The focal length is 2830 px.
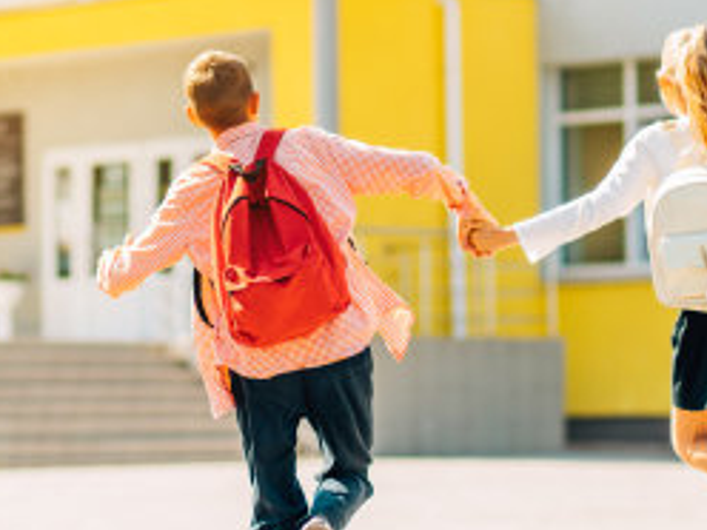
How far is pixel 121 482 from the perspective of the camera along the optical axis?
809 inches

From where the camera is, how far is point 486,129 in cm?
2878

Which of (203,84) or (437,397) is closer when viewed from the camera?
(203,84)

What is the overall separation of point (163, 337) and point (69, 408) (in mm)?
4979

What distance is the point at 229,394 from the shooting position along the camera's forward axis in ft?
25.3

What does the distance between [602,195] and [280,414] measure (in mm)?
1249

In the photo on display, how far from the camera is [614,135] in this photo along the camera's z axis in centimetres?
2972

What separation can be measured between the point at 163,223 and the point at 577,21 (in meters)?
22.2

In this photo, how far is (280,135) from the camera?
25.2ft

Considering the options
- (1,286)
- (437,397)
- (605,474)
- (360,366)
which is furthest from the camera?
(1,286)

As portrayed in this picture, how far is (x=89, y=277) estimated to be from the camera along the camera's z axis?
1273 inches

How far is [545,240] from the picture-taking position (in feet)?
27.1

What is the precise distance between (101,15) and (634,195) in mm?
21800

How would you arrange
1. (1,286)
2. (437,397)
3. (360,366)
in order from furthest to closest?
1. (1,286)
2. (437,397)
3. (360,366)

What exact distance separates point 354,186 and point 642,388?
21304mm

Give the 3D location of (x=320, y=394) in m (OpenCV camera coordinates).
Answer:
(-0.09, 0.35, 7.56)

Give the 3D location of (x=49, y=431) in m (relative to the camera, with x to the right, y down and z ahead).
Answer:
(-2.65, 1.45, 24.65)

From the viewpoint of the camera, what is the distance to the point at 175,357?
2729 centimetres

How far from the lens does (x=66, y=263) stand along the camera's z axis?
32.3 metres

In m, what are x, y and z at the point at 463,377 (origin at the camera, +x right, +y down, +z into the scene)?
(1.03, 1.06, 26.69)

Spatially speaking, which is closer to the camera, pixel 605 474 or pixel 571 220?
pixel 571 220

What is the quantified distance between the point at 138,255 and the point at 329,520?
882 millimetres
